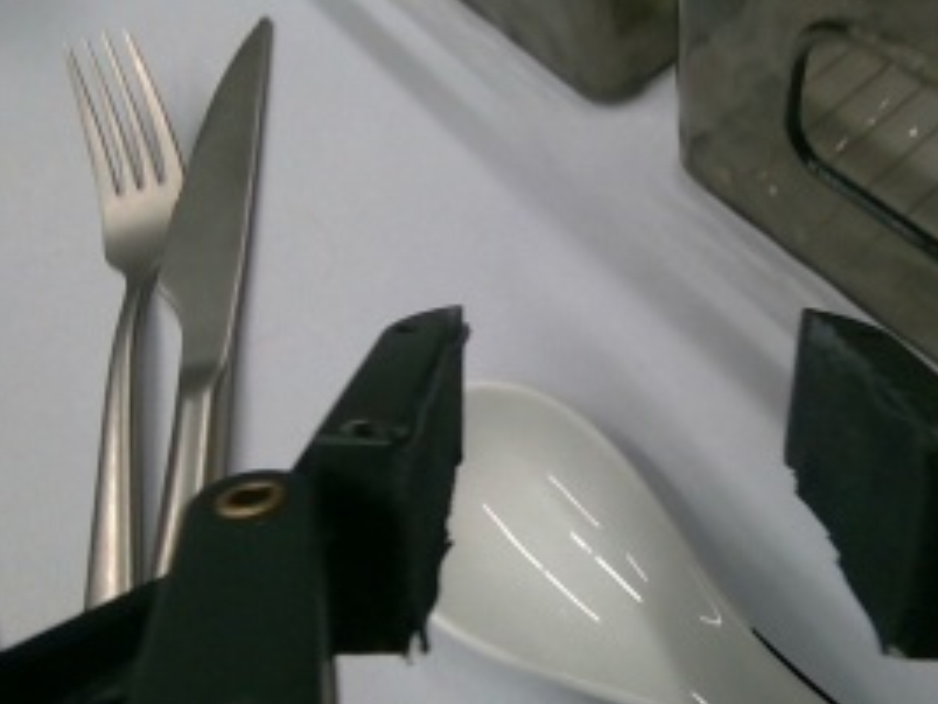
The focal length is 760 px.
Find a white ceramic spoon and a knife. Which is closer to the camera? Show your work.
White ceramic spoon: at (582, 597), depth ≈ 12.5 cm
Knife: at (204, 257), depth ≈ 18.3 cm
Compare the depths: 12.5 < 18.3
Closer to the camera: white ceramic spoon
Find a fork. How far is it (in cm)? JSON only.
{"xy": [127, 134], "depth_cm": 21.3}
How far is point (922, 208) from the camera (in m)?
0.164
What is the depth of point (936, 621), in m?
0.070
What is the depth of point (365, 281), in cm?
17.6
